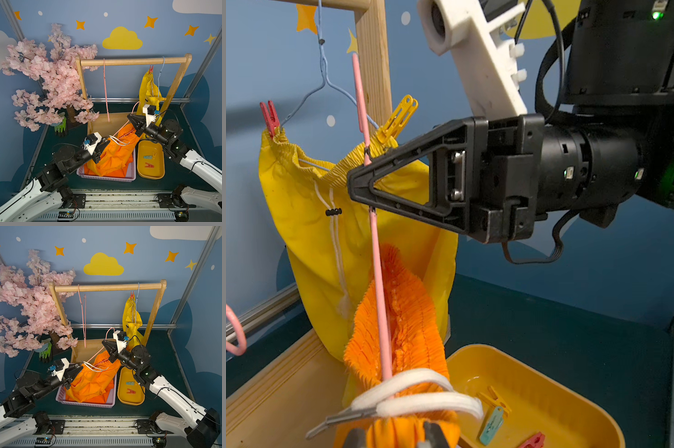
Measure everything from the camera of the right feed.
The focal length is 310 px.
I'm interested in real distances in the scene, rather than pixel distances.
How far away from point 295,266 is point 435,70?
1.686ft

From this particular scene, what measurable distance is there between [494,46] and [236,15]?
21.06 inches

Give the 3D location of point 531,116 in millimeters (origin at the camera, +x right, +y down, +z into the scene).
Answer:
(41, -52, 181)

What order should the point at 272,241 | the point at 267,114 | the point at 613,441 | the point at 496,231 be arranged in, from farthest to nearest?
the point at 272,241 > the point at 267,114 > the point at 613,441 > the point at 496,231

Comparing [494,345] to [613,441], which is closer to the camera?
[613,441]

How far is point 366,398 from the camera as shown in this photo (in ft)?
0.337

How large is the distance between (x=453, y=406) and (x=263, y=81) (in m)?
0.650

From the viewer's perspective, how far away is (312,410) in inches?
17.49

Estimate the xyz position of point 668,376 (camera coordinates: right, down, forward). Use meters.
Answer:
(0.364, 0.247, 0.577)

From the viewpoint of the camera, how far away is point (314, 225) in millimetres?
466

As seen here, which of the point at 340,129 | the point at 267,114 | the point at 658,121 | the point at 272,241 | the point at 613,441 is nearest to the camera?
the point at 658,121

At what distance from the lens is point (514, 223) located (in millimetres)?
191

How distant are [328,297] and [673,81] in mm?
481

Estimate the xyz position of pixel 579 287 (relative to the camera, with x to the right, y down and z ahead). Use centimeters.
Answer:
(28.9, 14.3, 76.1)

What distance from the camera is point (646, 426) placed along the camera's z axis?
49.2 centimetres

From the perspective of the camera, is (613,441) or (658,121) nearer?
(658,121)

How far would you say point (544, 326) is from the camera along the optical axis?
679 millimetres

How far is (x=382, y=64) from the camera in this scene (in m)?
0.458

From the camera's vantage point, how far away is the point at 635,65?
8.64 inches

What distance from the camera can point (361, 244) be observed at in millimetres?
425

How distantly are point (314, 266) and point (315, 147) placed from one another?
32.6cm

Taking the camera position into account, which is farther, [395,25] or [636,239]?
[395,25]

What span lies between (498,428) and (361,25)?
587 millimetres
